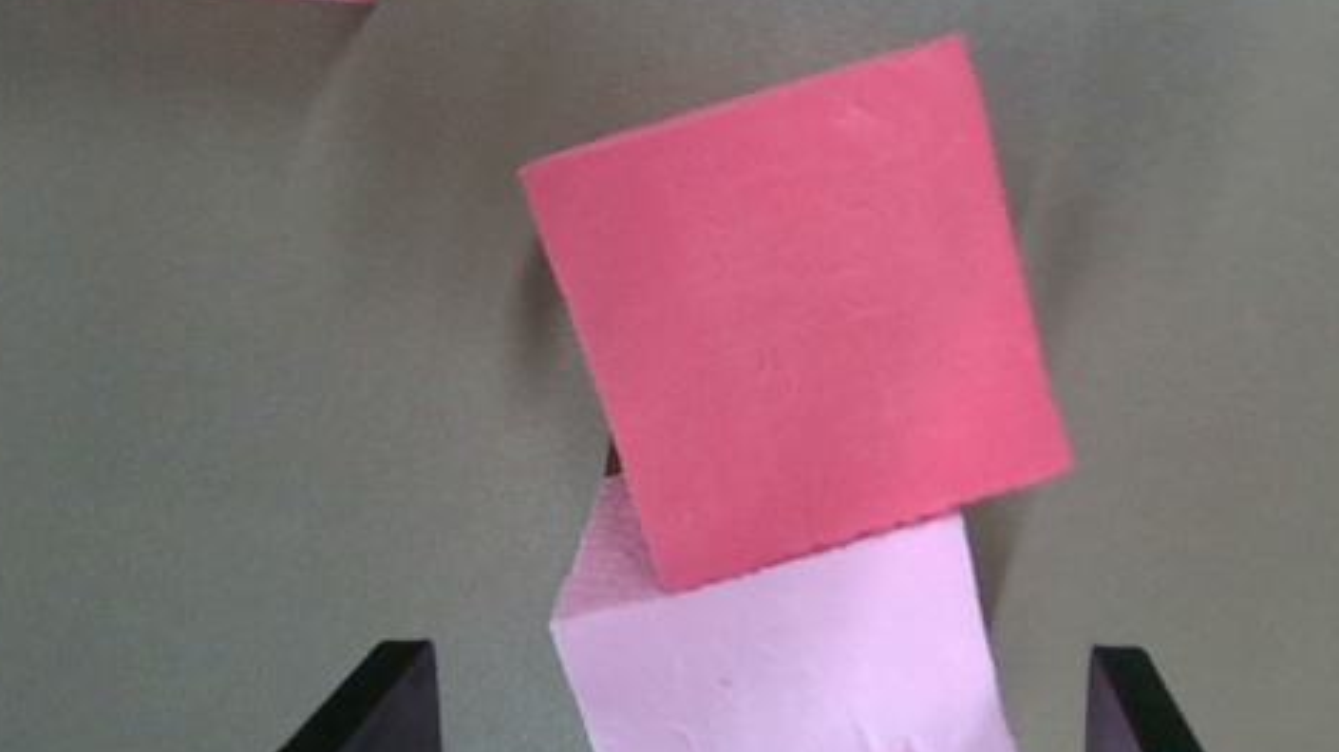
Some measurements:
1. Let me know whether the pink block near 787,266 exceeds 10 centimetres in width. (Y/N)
N.
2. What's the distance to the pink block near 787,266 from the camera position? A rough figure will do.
15 centimetres.
